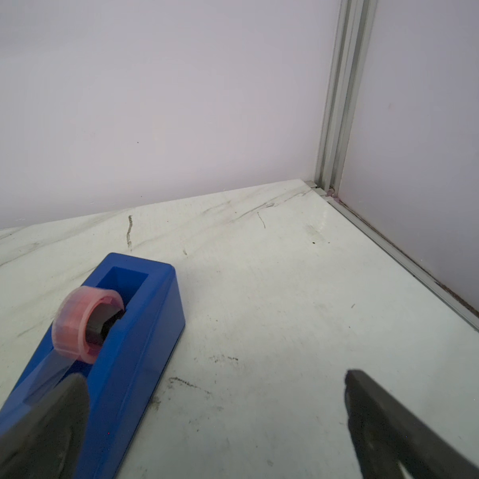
<question>Side of the blue tape dispenser at [123, 352] with respect to the end effector: left or right? Answer in a sentence.</question>
<answer>To reach the blue tape dispenser at [123, 352], the hand has to go left.</answer>
<question>Along the approach vector, what's the offset from the TCP to the blue tape dispenser at [123, 352]? Answer in a sentence.</question>
<answer>Moving straight along its axis, the tool tip reaches the level of the blue tape dispenser at [123, 352] after 4.5 cm.</answer>
